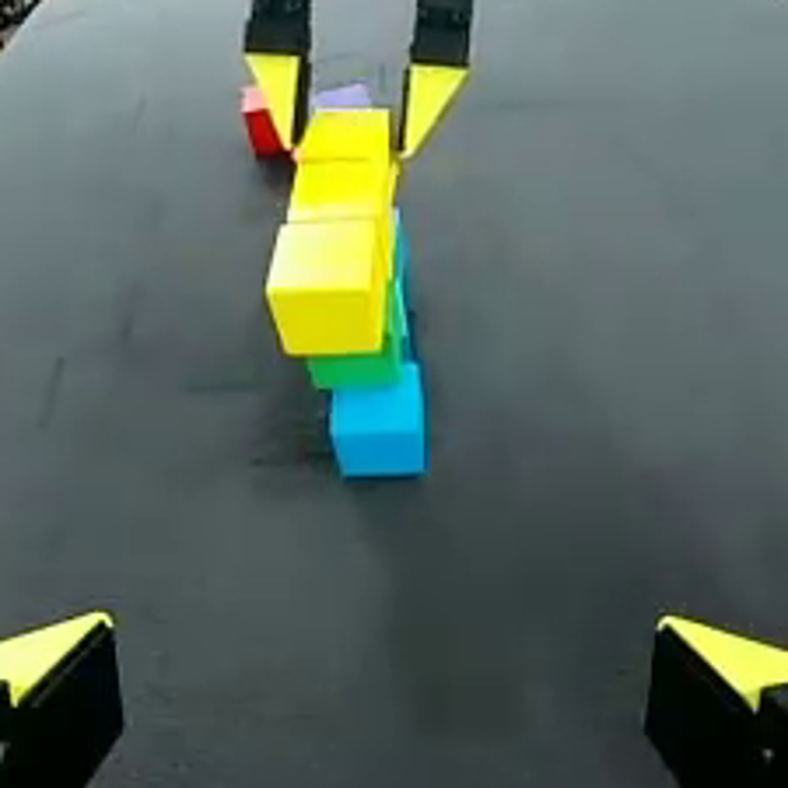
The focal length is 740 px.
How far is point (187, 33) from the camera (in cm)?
52.9
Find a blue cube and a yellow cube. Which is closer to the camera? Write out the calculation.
Blue cube: pixel (372, 422), depth ≈ 24.8 cm
Yellow cube: pixel (327, 271), depth ≈ 21.1 cm
Compare the depths: 21.1 < 24.8
Answer: yellow cube
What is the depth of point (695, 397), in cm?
27.5
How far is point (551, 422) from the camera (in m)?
0.276
